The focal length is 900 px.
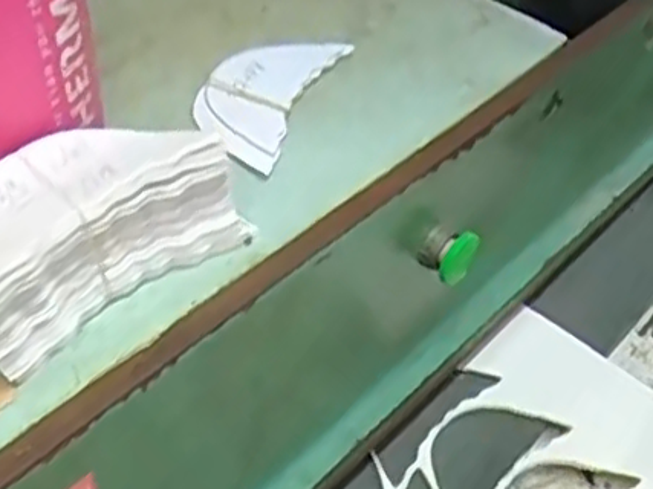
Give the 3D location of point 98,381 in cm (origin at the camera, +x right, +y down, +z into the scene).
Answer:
(-10.8, 6.5, 42.5)

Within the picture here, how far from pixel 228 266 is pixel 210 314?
4.4 cm

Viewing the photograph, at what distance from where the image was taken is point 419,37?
67.4 centimetres

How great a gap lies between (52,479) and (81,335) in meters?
0.070

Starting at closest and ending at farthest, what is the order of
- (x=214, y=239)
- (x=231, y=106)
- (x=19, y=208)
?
(x=19, y=208) < (x=214, y=239) < (x=231, y=106)

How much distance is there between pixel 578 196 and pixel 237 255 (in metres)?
0.488

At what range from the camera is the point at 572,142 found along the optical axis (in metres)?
0.834

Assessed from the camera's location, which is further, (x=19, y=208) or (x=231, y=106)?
(x=231, y=106)

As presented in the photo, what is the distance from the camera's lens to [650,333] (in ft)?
2.782

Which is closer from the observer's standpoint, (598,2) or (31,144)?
(31,144)

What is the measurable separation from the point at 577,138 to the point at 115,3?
427mm

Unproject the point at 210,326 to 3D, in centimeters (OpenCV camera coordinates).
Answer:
(-5.9, 4.1, 45.4)

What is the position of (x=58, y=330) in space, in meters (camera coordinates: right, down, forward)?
(-0.126, 0.041, 0.425)

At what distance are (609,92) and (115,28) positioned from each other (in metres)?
0.437

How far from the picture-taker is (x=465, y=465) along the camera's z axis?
2.274ft

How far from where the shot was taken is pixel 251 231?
1.650ft

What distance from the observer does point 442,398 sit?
764mm

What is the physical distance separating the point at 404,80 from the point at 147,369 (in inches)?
11.57

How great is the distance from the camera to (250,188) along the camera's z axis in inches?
21.09

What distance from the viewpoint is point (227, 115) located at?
1.906 ft

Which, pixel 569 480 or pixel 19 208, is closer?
pixel 19 208

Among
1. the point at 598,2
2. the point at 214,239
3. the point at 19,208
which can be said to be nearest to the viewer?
the point at 19,208

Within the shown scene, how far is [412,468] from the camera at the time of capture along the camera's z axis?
69.3 cm
